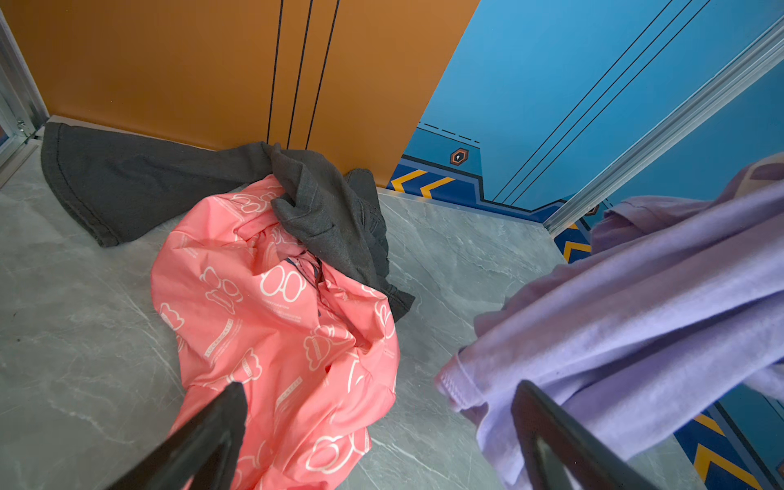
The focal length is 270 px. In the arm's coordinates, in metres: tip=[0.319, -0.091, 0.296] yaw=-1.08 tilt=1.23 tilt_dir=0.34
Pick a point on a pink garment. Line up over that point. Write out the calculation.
Pink garment: pixel (221, 303)
Where the gripper would land: (298, 455)
Gap right in the image ≈ -0.090 m
Gap up in the image ≈ 0.113 m
Image right, in the arm's axes = (cos(yaw), sin(yaw)) = (cos(-1.08), sin(-1.08)) = (0.471, -0.882)
Image up, in the arm's axes = (-sin(yaw), cos(yaw)) = (0.882, 0.471)
Move = gap right × image right + gap up × image up = -0.090 × (0.471, -0.882) + 0.113 × (0.882, 0.471) = (0.057, 0.133) m
Goal = tip + move = (0.319, -0.091) + (0.057, 0.133) = (0.376, 0.042) m
Length of the move = √(0.057² + 0.133²) = 0.145 m
Lined up before moving (within 0.02 m)? 0.145 ≥ 0.02, so no
